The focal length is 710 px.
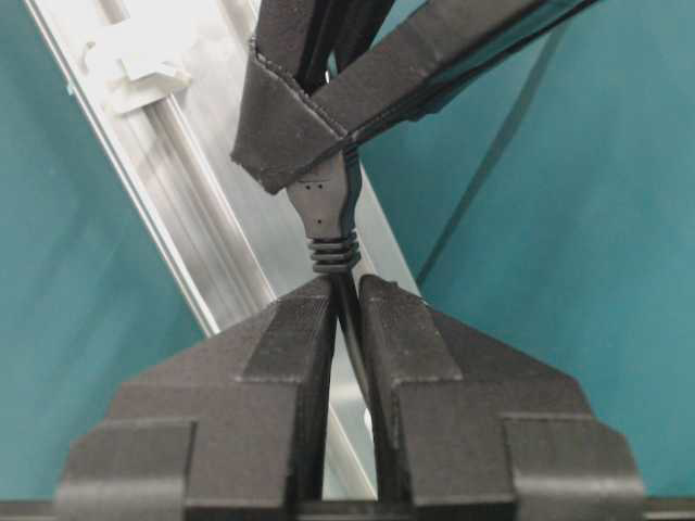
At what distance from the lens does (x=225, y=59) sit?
18.9cm

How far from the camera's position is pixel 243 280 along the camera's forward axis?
0.669 ft

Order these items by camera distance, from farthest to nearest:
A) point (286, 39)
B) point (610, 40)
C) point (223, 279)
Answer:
1. point (610, 40)
2. point (223, 279)
3. point (286, 39)

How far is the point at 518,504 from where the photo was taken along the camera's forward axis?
68mm

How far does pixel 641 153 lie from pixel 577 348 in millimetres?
81

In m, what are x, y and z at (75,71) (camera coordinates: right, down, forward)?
(-0.066, -0.049, 0.174)

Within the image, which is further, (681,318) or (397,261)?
(681,318)

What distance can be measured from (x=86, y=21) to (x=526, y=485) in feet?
0.51

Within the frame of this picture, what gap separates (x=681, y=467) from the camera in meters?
0.30

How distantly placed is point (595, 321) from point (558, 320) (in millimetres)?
18

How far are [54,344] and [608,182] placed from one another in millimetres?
205

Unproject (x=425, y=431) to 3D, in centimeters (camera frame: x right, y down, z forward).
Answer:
(0.9, 1.7, 7.6)

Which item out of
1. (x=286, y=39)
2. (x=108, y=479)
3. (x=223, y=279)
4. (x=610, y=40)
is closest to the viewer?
(x=108, y=479)

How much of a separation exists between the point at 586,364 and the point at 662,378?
4.1cm

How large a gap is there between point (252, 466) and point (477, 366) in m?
0.03

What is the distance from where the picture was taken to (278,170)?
0.473 feet

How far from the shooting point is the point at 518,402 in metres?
0.08

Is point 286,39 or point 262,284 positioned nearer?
point 286,39

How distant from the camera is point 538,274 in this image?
26.3cm

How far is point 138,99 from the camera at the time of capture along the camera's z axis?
17.5cm

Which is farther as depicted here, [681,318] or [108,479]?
[681,318]

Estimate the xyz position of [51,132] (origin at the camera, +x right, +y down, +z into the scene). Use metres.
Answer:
(-0.081, -0.038, 0.197)

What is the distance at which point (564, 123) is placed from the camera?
0.26 m
